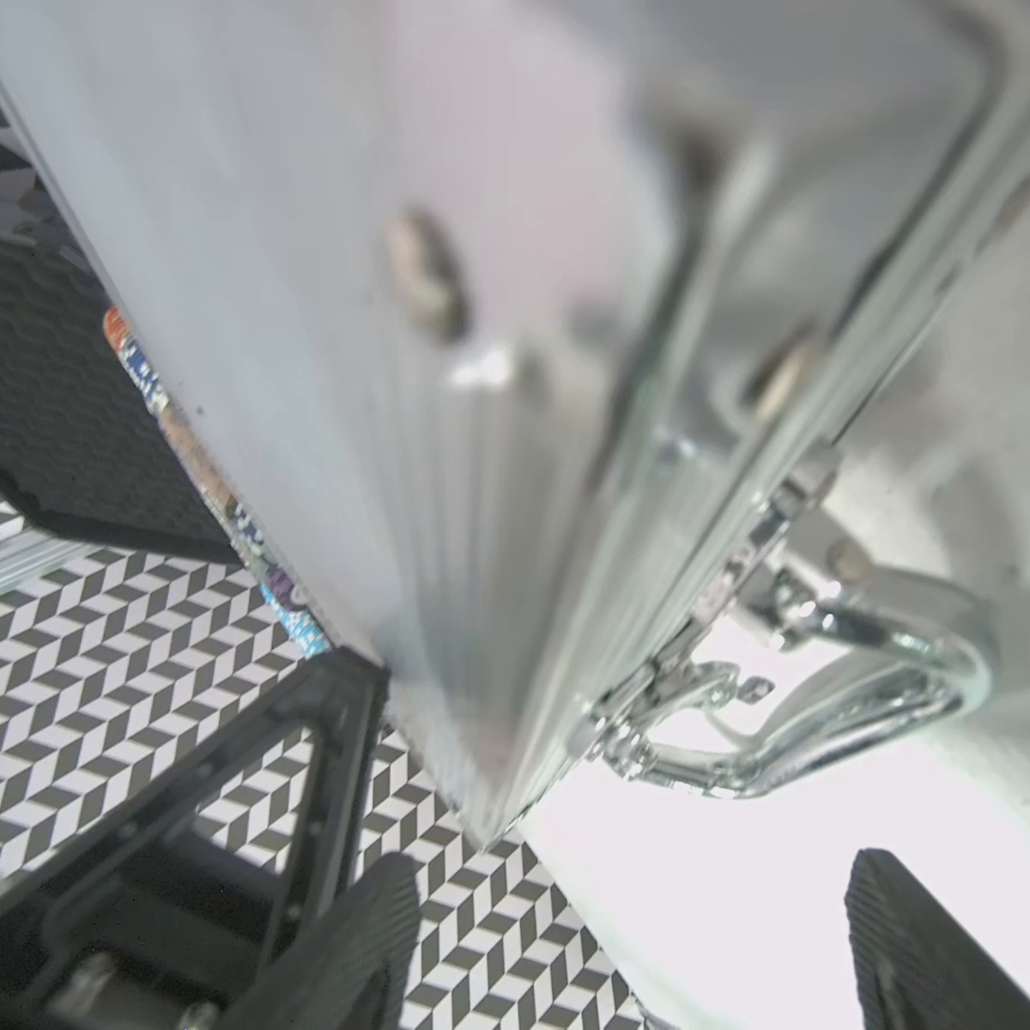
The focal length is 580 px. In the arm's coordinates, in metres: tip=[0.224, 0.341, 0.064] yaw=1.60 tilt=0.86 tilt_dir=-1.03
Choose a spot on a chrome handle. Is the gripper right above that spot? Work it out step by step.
Chrome handle: pixel (853, 713)
Going straight down, the gripper lands at: (802, 635)
Offset right in the picture ≈ 0.015 m
Offset up in the picture ≈ -0.005 m
Picture right, in the arm's axes = (cos(yaw), sin(yaw)) = (cos(1.60), sin(1.60)) = (-0.029, 1.000)
Picture up, in the arm's axes = (-sin(yaw), cos(yaw)) = (-1.000, -0.029)
Move = offset right * picture right + offset up * picture up = 0.015 * (-0.029, 1.000) + (-0.005) * (-1.000, -0.029) = (0.005, 0.015) m
New position = tip + move = (0.224, 0.341) + (0.005, 0.015) = (0.229, 0.356) m
Length of the move = sqrt(0.005^2 + 0.015^2) = 0.016 m
Lined up (within 0.02 m)? 0.016 < 0.02, so yes
